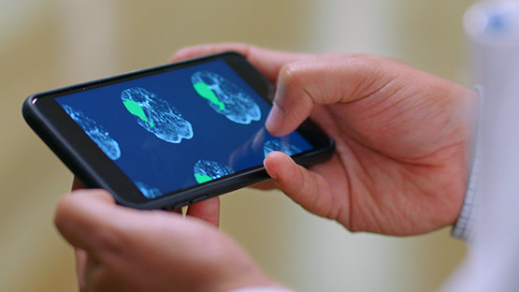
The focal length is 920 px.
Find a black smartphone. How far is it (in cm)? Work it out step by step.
Location: (168, 130)
Edge pixels: (34, 130), (334, 144)
Apparent span = √((334 − 34)² + (144 − 130)²) = 300 px
Real span ≈ 14.3 cm
Depth = focal length × real span / apparent span = 920 × 14.3 / 300 = 43.9 cm
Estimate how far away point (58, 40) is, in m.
0.66
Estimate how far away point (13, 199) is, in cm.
60.4
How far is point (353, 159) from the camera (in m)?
0.51
